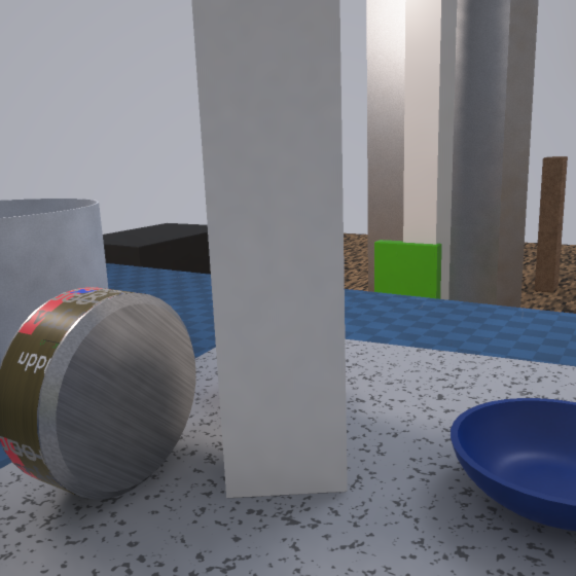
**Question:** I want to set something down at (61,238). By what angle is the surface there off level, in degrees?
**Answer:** 90

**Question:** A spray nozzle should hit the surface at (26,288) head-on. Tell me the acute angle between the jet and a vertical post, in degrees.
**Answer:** 90

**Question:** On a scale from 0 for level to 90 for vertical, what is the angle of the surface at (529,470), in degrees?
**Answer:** 0

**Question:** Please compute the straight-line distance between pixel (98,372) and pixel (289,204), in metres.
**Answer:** 0.10

